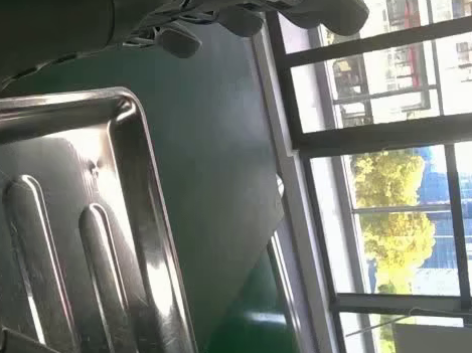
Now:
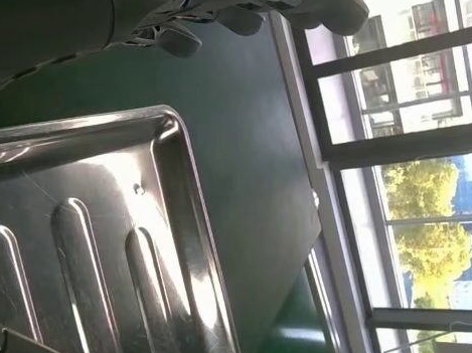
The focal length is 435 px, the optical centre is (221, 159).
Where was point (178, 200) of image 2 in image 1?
[134, 180]
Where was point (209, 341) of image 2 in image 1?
[162, 317]
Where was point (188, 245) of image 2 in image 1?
[143, 224]
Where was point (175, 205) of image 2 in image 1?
[130, 185]
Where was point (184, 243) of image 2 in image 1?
[139, 222]
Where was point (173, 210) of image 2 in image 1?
[128, 190]
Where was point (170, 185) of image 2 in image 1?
[126, 166]
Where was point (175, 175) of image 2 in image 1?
[131, 156]
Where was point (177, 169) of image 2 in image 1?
[133, 150]
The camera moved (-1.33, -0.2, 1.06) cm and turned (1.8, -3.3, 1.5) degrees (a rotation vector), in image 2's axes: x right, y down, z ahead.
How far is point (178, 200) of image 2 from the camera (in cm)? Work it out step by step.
Same point in image 1: (134, 180)
Lens distortion: small
Corrected for the turn = (134, 180) rotated by (-1.8, 3.3, -1.5) degrees = (160, 195)
Disparity in x = 160 - 178 = -18 px
Pixels from centre = 160 - 221 = -61 px
Depth = (focal length * move right - pixels from centre * move ahead) / disparity = (435 * (-1.33) - (-61) * 1.06) / (-18) = (-578.55 - (-64.66)) / (-18) = -513.89 / (-18) = 28.5 cm
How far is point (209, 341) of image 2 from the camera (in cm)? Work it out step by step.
Same point in image 1: (162, 317)
Lens distortion: small
Corrected for the turn = (162, 317) rotated by (-1.8, 3.3, -1.5) degrees = (191, 333)
Disparity in x = 191 - 209 = -18 px
Pixels from centre = 191 - 221 = -30 px
Depth = (focal length * move right - pixels from centre * move ahead) / disparity = (435 * (-1.33) - (-30) * 1.06) / (-18) = (-578.55 - (-31.8)) / (-18) = -546.75 / (-18) = 30.4 cm
